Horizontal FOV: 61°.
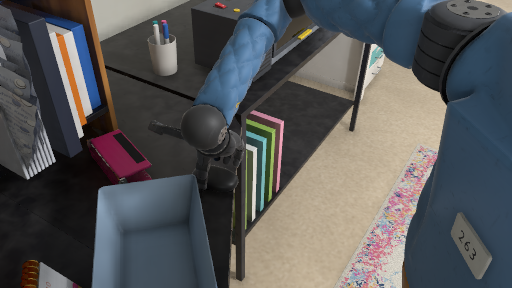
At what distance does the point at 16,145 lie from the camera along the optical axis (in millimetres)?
735

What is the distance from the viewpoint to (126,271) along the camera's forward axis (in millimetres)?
733

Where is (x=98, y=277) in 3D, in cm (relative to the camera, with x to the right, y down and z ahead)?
(-22.9, 19.4, 62.6)

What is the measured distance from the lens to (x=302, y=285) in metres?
1.572

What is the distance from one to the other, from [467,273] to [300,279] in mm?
1159

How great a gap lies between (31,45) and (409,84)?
2.466m

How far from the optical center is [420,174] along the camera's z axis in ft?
6.759

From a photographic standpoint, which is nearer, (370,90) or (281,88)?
(281,88)

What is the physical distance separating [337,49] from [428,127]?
2.247ft

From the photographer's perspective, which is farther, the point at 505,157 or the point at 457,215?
the point at 457,215

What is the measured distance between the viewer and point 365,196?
6.371 ft

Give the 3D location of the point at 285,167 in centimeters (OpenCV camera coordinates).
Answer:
(12.4, 9.9, 181.3)

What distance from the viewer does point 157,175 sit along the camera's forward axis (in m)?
0.929

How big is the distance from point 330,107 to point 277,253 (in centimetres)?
84.6

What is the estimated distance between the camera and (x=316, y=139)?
1.971m

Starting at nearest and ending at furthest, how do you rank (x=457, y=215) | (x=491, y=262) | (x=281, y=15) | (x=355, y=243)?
(x=491, y=262)
(x=457, y=215)
(x=281, y=15)
(x=355, y=243)

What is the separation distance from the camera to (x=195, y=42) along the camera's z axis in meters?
1.263

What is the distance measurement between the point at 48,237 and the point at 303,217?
1.203 metres

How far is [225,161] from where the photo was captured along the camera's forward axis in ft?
3.000

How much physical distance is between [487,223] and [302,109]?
5.710ft

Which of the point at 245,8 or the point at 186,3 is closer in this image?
the point at 245,8

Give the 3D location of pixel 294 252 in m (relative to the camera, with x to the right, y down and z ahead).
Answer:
(0.151, 0.425, 1.688)

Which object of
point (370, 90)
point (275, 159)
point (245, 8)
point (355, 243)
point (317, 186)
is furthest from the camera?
point (370, 90)
